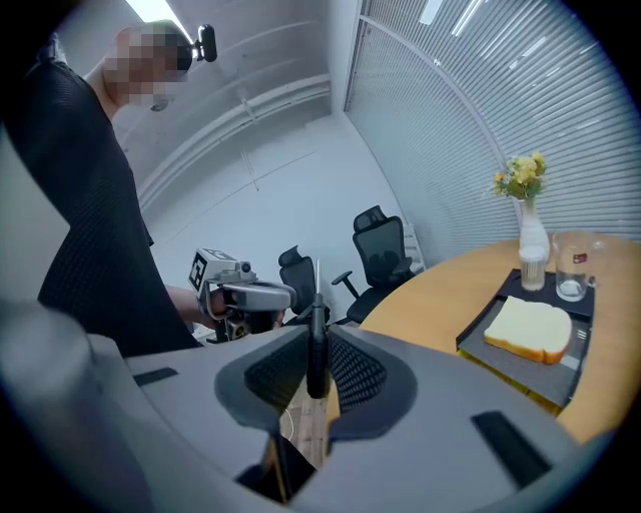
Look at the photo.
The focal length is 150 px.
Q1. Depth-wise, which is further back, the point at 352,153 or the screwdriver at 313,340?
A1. The point at 352,153

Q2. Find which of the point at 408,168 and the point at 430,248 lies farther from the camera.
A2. The point at 430,248

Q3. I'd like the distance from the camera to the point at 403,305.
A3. 47 cm

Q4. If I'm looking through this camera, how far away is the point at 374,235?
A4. 133 cm

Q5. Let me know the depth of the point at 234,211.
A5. 175 cm

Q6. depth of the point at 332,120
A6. 171 cm

